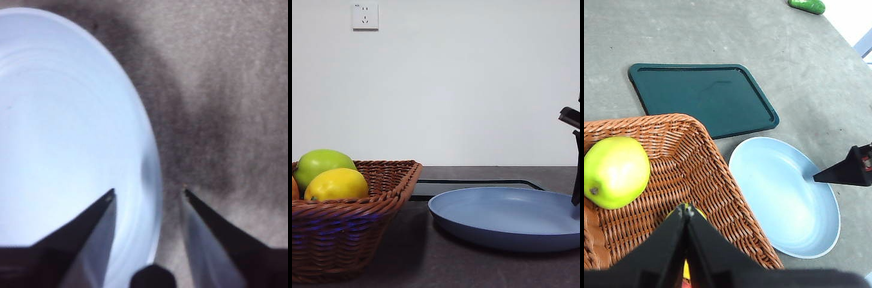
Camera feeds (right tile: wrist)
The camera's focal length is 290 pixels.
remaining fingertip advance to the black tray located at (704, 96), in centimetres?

41.8 cm

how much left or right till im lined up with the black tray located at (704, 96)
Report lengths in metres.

0.034 m right

